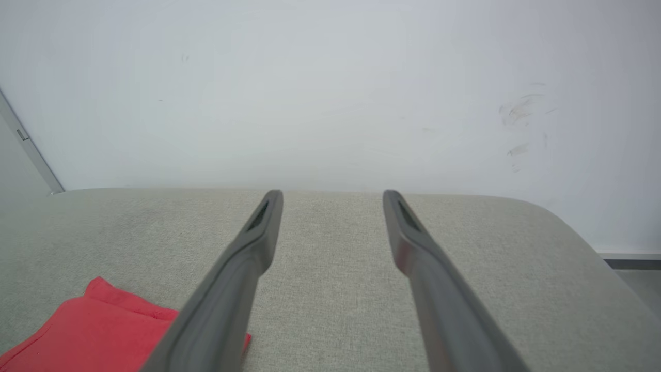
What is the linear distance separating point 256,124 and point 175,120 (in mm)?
226

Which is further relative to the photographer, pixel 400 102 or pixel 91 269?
pixel 400 102

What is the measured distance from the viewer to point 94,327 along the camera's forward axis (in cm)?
24.8

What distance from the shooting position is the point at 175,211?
455 mm

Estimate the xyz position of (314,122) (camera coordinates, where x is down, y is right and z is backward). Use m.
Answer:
(-0.144, -0.037, -0.604)

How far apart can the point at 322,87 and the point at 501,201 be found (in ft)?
1.396

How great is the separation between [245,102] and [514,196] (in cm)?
70.3

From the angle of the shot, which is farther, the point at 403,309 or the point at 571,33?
the point at 571,33

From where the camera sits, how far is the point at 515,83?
1.657 ft

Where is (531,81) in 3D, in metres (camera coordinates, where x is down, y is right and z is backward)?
(-0.204, 0.409, -0.499)

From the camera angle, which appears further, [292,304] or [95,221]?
[95,221]

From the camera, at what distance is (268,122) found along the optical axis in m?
0.623

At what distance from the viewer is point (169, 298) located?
0.286m

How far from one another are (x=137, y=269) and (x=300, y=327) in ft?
0.791

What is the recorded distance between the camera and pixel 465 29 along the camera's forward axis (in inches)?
18.74

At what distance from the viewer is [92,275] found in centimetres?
32.2

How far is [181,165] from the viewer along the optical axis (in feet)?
2.375

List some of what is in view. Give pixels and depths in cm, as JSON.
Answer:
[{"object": "garment", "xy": [97, 330], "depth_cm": 24.6}]
